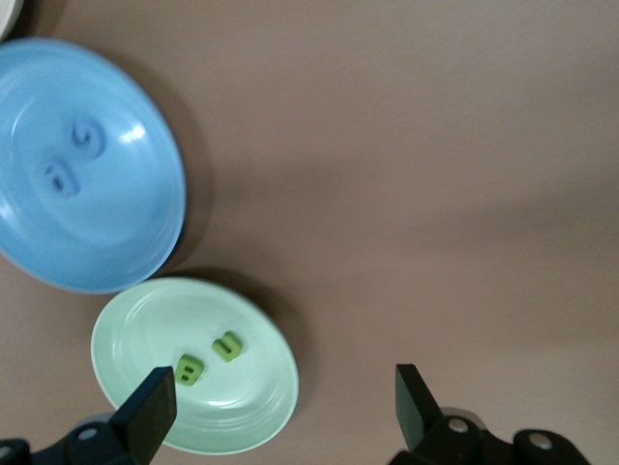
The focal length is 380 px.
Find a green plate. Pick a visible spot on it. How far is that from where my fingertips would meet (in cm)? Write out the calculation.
Where the fingertips would meet: at (286, 370), depth ≈ 16.4 cm
Green plate: at (230, 357), depth ≈ 34.5 cm
Forward = object depth - fingertip depth = 34.5 - 16.4 = 18.1 cm
Right of the fingertips ≈ -6.4 cm
Down from the fingertips ≈ 5.5 cm
Distance = √(forward² + right² + down²) = √(18.1² + (-6.4)² + 5.5²) = 20.0 cm
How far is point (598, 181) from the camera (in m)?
0.27
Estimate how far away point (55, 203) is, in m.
0.32
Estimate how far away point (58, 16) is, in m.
0.28
